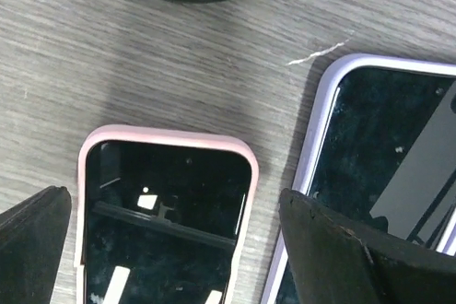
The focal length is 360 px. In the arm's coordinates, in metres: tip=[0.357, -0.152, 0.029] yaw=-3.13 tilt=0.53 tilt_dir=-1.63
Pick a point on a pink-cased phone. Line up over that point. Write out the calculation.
Pink-cased phone: at (143, 176)
Going straight down, the gripper lands at: (173, 191)
Error right in the image ≈ -0.013 m
Error up in the image ≈ 0.007 m
Image right, in the arm's axes = (cos(yaw), sin(yaw)) = (cos(-3.13), sin(-3.13)) = (-1.000, -0.012)
Image up, in the arm's axes = (-sin(yaw), cos(yaw)) = (0.012, -1.000)
Move = error right · image right + error up · image up = -0.013 · (-1.000, -0.012) + 0.007 · (0.012, -1.000) = (0.013, -0.007) m
Target = tip + move = (0.357, -0.152) + (0.013, -0.007) = (0.370, -0.159) m
Distance to move = √(0.013² + (-0.007)²) = 0.015 m
Lined up already (within 0.02 m)? 0.015 < 0.02, so yes
